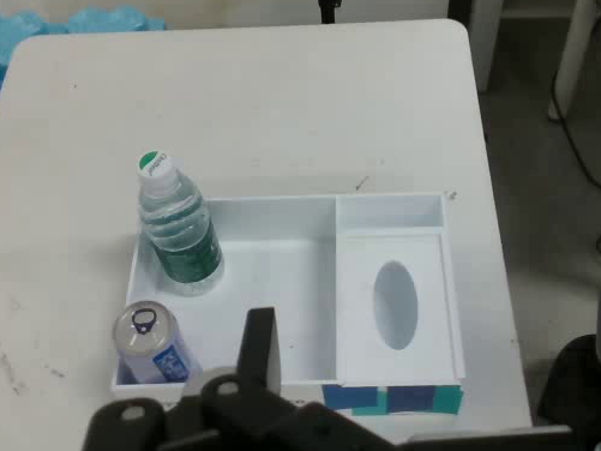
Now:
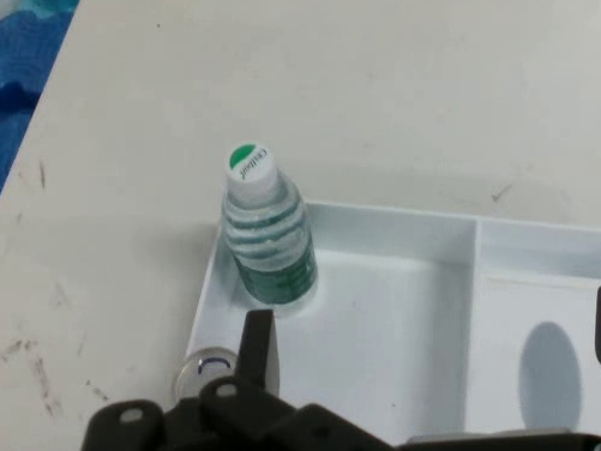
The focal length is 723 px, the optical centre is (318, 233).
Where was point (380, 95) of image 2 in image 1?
[262, 121]
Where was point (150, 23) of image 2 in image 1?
[68, 85]
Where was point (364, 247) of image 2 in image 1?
[257, 234]
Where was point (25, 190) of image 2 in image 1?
out of view
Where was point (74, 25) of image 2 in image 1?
[3, 94]
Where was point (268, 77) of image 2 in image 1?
[170, 116]
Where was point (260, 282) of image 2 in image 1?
[176, 263]
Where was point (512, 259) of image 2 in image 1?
[368, 226]
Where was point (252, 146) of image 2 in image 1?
[155, 153]
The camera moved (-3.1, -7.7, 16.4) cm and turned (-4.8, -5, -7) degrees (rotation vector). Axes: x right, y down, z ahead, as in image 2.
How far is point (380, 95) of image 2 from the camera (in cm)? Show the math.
Same point in image 1: (262, 121)
Lens distortion: small
Corrected for the turn = (262, 121) rotated by (4.8, 5, 7) degrees = (343, 56)
Parallax in y = 56 - 95 = -39 px
Pixels from centre = 56 - 233 = -177 px
Depth = (focal length · move down - pixels from centre · move ahead) / parallax = (723 · (-7.7) - (-177) · 16.4) / (-39) = (-5567.1 - (-2902.8)) / (-39) = -2664.3 / (-39) = 68.3 cm
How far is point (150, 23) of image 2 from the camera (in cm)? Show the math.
Same point in image 1: (68, 85)
Lens distortion: small
Corrected for the turn = (68, 85) rotated by (4.8, 5, 7) degrees = (155, 0)
Parallax in y = 0 - 23 = -23 px
Pixels from centre = 0 - 233 = -233 px
Depth = (focal length · move down - pixels from centre · move ahead) / parallax = (723 · (-7.7) - (-233) · 16.4) / (-23) = (-5567.1 - (-3821.2)) / (-23) = -1745.9 / (-23) = 75.9 cm
